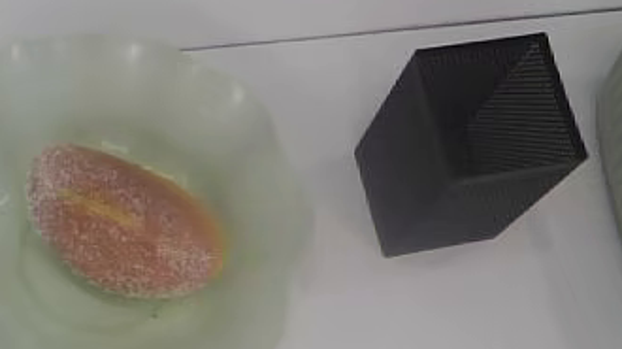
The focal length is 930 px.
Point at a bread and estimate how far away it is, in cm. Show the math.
Location: (119, 221)
Opposite edges: (28, 187), (220, 271)
Size in the image = √((220 − 28)² + (271 − 187)²) = 210 px
True size ≈ 11.0 cm
Depth = focal length × true size / size in the image = 930 × 11.0 / 210 = 48.7 cm
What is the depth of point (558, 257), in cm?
55.5
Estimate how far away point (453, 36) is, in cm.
59.3
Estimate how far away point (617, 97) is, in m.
0.55
